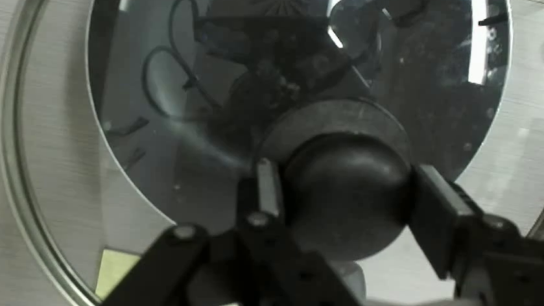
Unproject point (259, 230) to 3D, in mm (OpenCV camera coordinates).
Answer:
(-3, 20, 122)

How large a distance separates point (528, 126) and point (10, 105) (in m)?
0.387

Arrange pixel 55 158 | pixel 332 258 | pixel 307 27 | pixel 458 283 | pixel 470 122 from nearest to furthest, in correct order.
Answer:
pixel 458 283
pixel 332 258
pixel 307 27
pixel 470 122
pixel 55 158

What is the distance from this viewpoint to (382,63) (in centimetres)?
19.2

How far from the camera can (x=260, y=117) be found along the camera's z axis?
192 millimetres

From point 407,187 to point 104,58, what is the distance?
0.122 metres

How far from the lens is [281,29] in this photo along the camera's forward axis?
18.3 centimetres

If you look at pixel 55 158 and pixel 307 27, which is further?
pixel 55 158

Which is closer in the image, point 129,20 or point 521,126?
point 129,20

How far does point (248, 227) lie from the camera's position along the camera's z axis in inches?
4.85

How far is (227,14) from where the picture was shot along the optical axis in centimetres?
17.9

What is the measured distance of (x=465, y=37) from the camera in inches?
7.57

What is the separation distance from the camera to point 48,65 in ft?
1.225

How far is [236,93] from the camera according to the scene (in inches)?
7.45

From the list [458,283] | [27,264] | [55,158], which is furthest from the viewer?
[27,264]

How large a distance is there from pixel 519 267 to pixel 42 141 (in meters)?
0.383

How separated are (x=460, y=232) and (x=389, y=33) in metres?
0.089

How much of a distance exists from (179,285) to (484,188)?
38.0 cm

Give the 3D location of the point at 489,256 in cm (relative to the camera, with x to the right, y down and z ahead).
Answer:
(4.8, 2.3, 10.7)

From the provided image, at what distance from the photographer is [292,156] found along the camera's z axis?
161 millimetres

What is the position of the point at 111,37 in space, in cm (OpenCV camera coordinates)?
(-6.2, -4.4, 18.0)

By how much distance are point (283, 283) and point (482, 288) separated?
0.044 metres

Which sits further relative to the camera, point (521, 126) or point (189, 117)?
point (521, 126)
